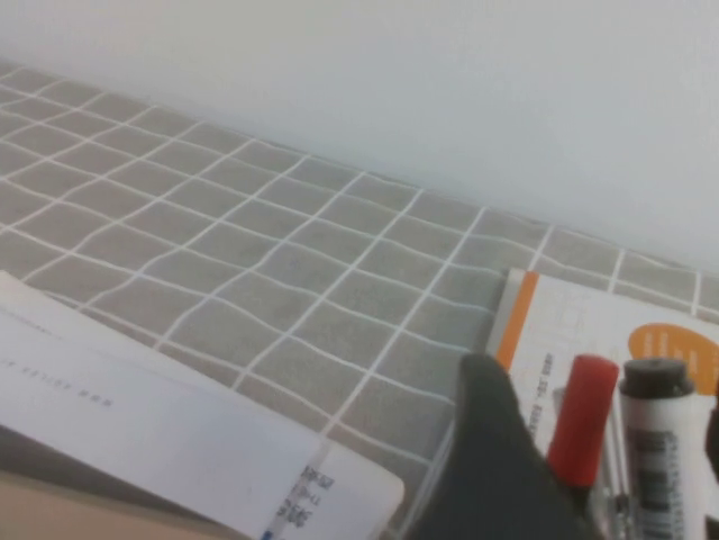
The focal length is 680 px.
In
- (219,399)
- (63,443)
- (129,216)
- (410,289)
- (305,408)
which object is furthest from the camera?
(129,216)

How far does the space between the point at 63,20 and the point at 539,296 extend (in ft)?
1.526

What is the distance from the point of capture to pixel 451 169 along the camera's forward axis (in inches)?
19.29

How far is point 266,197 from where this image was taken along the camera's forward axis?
0.471m

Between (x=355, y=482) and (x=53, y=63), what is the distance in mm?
531

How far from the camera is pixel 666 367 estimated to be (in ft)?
0.497

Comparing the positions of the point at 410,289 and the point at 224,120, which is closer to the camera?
the point at 410,289

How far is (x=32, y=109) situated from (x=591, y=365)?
539mm

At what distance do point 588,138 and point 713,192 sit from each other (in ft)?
0.268

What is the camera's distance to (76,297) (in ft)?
1.182

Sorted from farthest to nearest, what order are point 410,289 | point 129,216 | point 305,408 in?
point 129,216
point 410,289
point 305,408

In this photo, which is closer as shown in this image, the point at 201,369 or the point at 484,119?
the point at 201,369

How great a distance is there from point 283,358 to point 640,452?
0.210 meters

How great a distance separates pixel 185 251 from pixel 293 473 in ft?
0.674

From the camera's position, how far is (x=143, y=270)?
0.388 meters

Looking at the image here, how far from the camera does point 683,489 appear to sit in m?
0.148

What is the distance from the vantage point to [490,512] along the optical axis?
0.211 feet

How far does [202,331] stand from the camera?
348mm

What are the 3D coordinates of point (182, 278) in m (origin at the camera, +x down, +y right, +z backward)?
(0.001, -0.095, -0.385)

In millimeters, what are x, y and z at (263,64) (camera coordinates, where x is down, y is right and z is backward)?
(-161, -66, -515)

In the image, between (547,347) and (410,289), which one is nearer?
(547,347)

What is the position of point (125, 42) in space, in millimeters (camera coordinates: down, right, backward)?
(-194, -186, -564)

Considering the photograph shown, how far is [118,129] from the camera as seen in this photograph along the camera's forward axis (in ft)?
1.772
